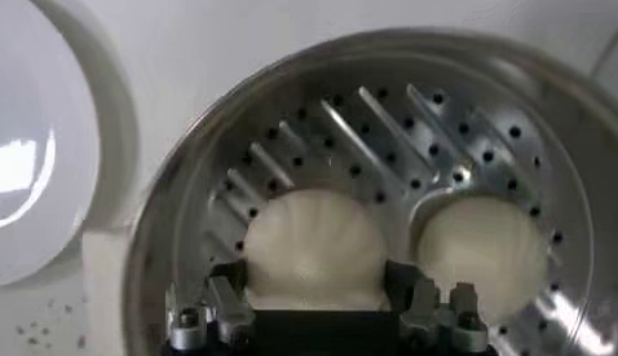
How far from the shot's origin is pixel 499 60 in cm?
22.0

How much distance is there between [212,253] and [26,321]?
1.030 feet

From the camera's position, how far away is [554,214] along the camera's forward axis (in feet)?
0.928

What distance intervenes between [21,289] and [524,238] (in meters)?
0.490

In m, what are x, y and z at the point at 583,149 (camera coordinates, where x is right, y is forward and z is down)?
(0.166, 0.259, -0.017)

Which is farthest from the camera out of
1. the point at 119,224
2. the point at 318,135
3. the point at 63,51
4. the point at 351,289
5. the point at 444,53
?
the point at 119,224

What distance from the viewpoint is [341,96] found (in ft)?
0.884

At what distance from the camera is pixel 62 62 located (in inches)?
15.01

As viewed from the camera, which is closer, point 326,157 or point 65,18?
point 326,157

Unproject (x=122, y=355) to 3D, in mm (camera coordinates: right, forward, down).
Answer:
(-110, 245, 104)

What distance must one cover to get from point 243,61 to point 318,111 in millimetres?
164

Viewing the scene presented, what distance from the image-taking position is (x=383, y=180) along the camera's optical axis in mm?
281

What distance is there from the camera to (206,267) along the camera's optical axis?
29.6cm

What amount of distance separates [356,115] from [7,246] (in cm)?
40.0

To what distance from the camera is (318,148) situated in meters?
0.278

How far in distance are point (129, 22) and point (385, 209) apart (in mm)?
301

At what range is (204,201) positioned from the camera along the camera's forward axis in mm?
285

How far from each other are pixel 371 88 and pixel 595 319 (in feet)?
0.691

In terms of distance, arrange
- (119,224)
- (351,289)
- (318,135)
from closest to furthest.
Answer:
(351,289) → (318,135) → (119,224)

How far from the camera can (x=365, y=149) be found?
27.7 centimetres

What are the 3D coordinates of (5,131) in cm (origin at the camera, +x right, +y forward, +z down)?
(-30.6, 41.3, -4.7)

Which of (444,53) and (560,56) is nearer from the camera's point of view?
(444,53)
